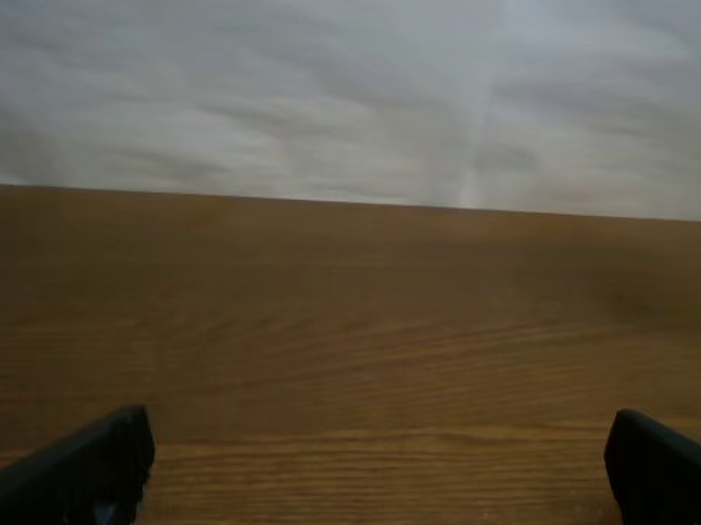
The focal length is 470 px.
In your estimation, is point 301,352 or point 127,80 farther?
point 127,80

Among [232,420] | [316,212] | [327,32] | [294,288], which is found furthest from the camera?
[316,212]

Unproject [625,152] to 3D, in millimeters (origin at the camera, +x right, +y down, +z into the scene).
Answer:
(395, -158, 656)

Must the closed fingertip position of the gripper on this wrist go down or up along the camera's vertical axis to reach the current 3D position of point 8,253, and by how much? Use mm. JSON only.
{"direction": "up", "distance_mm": 45}

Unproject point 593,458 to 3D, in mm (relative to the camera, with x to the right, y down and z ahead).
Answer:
(166, 134, 313)

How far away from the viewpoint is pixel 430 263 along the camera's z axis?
20.67 inches

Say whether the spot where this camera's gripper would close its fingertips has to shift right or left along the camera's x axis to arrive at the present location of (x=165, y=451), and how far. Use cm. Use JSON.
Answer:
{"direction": "left", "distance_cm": 11.6}

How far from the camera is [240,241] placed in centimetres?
52.4

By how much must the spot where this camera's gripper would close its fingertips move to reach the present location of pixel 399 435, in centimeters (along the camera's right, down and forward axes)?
(2.8, 8.0, 22.0)

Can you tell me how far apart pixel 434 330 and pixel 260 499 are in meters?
0.210

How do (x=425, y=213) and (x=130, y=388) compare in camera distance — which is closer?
(x=130, y=388)

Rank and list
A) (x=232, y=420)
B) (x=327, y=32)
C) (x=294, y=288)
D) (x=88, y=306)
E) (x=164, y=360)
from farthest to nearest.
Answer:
(x=327, y=32) > (x=294, y=288) > (x=88, y=306) > (x=164, y=360) > (x=232, y=420)

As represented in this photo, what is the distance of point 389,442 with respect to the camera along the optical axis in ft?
1.019

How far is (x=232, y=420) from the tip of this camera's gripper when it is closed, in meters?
0.243

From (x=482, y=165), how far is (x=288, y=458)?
487 mm

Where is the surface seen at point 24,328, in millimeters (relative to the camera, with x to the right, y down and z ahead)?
(-248, 51, 370)

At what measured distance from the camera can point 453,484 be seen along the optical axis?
287mm

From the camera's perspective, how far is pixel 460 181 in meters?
0.654

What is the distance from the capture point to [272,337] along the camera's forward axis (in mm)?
389

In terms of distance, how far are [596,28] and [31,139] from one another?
68.6 cm

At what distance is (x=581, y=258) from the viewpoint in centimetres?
57.3

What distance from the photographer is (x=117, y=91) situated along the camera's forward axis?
54.5 cm

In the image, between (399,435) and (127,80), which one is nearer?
(399,435)

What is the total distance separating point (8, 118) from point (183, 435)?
0.456 m

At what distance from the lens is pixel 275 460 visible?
0.292 meters

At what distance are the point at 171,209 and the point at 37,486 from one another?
21.11 inches

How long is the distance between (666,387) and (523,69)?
0.405 m
